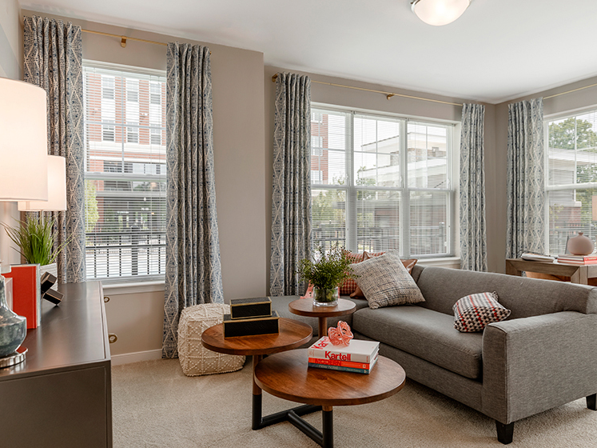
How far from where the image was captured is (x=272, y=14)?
3.09 meters

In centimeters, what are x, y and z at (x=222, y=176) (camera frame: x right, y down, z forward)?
(-64, -40, 363)

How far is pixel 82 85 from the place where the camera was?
3223 millimetres

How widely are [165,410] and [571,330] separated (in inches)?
92.3

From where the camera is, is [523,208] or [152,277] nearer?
[152,277]

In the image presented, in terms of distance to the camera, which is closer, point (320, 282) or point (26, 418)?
point (26, 418)

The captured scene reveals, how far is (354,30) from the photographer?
3.34 m

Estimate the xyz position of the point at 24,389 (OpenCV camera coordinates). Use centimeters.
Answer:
(-67, 40, 107)

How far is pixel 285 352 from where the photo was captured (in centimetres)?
229

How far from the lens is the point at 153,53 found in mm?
3453

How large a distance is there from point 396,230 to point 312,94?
71.3 inches

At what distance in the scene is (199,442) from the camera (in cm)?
217

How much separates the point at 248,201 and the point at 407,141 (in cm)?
223

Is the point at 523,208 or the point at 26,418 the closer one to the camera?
the point at 26,418

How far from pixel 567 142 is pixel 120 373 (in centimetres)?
502

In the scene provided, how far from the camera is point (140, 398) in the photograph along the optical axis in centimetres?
273

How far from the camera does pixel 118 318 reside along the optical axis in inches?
133

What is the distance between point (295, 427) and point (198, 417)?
58 centimetres

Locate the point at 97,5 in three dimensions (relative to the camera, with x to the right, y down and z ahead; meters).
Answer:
(-1.40, -1.52, 3.02)

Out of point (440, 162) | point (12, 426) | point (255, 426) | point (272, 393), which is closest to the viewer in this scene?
point (12, 426)

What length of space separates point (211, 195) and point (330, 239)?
1.50 meters

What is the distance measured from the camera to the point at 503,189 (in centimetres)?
527

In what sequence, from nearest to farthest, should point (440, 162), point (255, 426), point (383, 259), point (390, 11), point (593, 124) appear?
1. point (255, 426)
2. point (390, 11)
3. point (383, 259)
4. point (593, 124)
5. point (440, 162)
